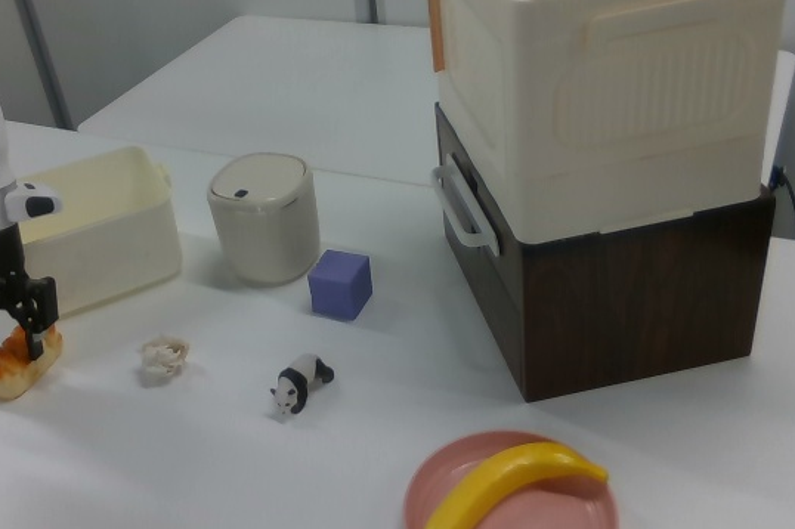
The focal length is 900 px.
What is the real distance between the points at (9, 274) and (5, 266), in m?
0.02
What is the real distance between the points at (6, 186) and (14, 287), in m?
0.12
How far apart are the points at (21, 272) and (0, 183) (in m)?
0.12
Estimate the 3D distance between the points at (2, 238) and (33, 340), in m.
0.14
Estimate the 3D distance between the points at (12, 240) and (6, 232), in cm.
1.1
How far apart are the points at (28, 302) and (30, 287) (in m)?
0.04
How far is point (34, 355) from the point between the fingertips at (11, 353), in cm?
4.1
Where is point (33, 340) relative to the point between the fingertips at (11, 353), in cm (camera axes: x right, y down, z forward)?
3.6, -2.0, -2.4
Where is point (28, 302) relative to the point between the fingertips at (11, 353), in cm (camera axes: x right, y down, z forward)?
3.0, -6.6, -2.3
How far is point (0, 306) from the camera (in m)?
1.07
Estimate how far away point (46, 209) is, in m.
1.05
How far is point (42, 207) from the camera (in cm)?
104.6
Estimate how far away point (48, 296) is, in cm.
107.0
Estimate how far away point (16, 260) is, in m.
1.05
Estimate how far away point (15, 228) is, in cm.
105.3
